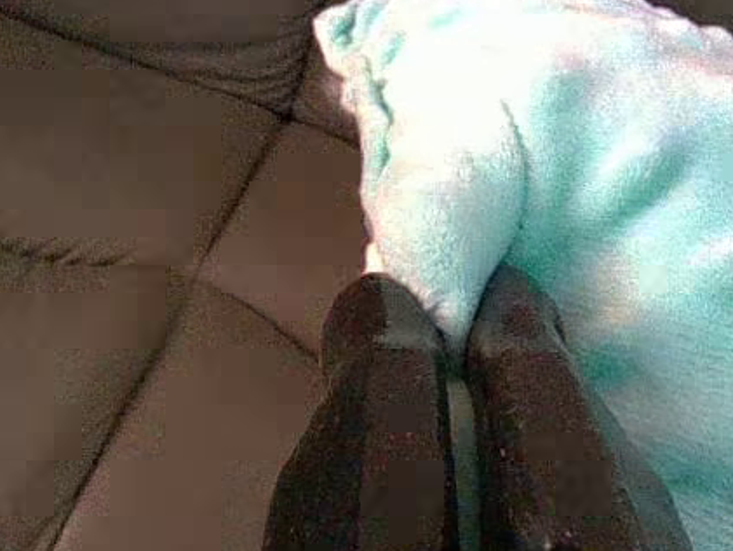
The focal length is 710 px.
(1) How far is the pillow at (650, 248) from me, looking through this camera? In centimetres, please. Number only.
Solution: 10.3
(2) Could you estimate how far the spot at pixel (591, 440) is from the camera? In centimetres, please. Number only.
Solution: 6.3
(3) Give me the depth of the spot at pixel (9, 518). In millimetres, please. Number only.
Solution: 404
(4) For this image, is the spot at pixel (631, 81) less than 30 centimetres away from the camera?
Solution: Yes
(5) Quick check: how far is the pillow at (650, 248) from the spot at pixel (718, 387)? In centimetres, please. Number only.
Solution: 2.2
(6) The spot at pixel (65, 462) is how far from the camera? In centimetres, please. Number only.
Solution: 42.3
